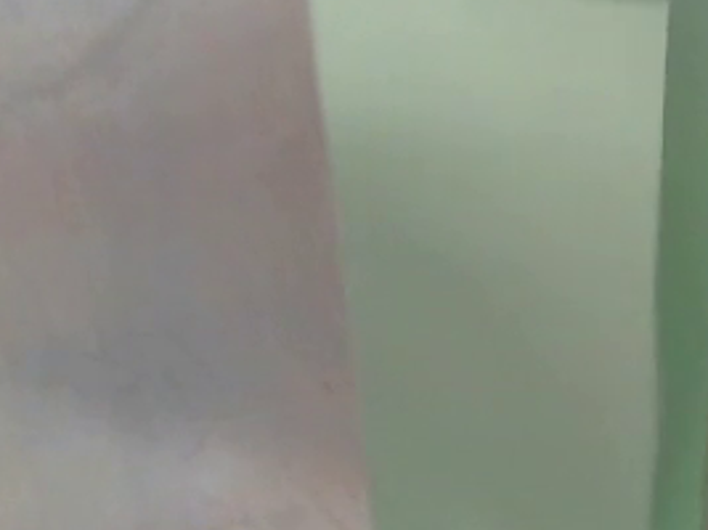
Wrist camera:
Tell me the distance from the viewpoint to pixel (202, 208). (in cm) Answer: 35.5
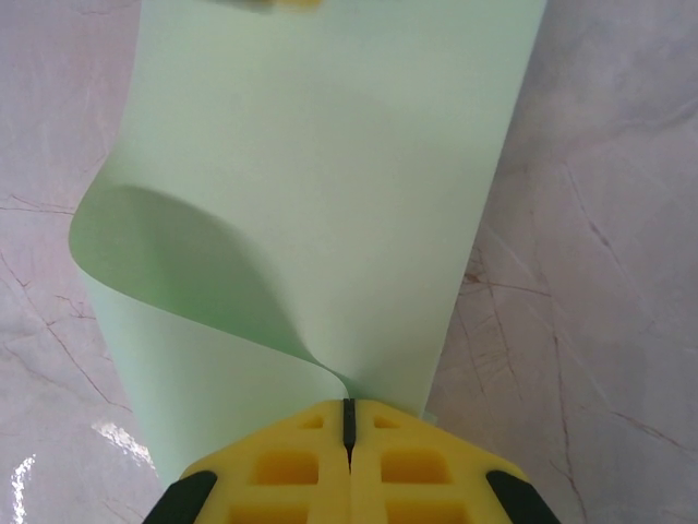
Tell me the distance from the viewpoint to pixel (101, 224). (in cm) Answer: 11.5
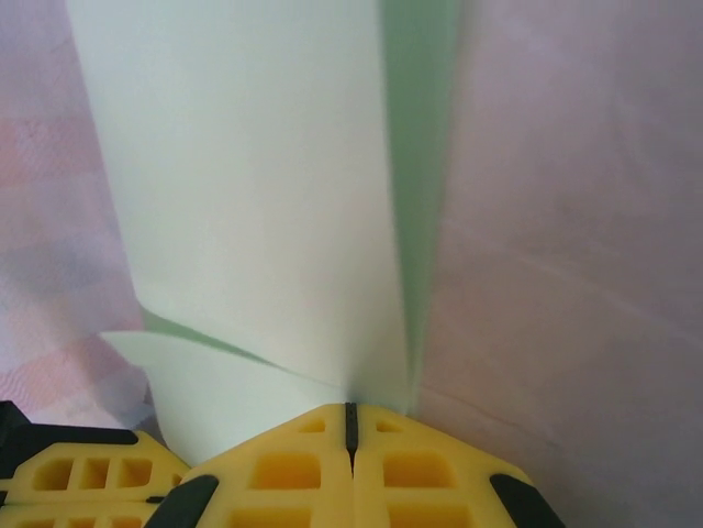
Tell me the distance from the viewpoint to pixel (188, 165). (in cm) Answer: 10.2
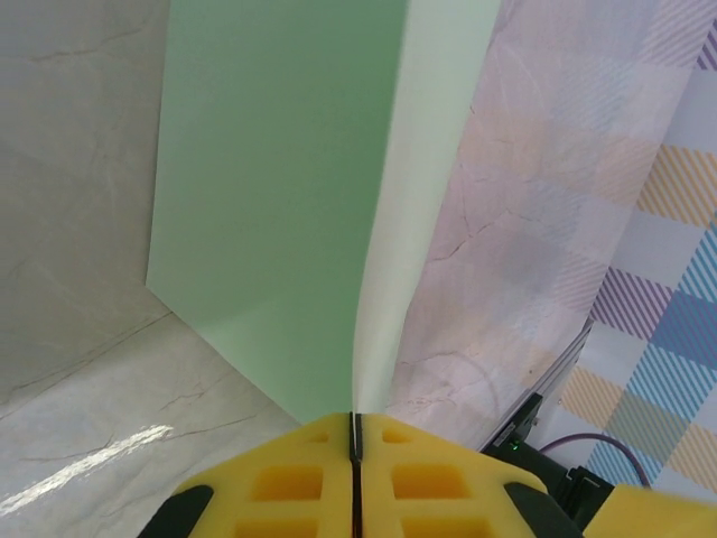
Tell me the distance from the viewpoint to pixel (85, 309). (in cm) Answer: 8.3
